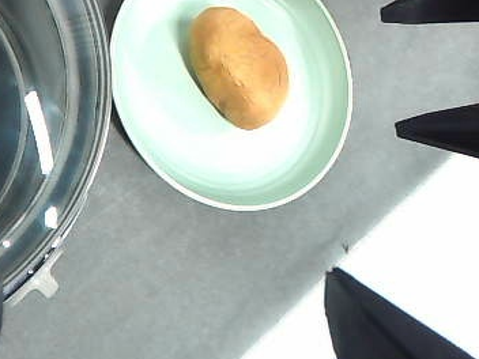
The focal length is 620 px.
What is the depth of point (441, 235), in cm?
53.8
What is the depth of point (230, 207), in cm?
44.6
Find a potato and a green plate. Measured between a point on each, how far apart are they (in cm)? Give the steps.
Potato: pixel (241, 68), depth ≈ 43.7 cm
Green plate: pixel (232, 167), depth ≈ 47.6 cm
Difference in the image plane ≈ 7.2 cm
Depth difference = 47.6 − 43.7 = 3.9 cm
Distance = √(difference in the image plane² + depth difference²) = √(7.2² + 3.9²) = 8.2 cm
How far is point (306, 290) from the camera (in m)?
0.482
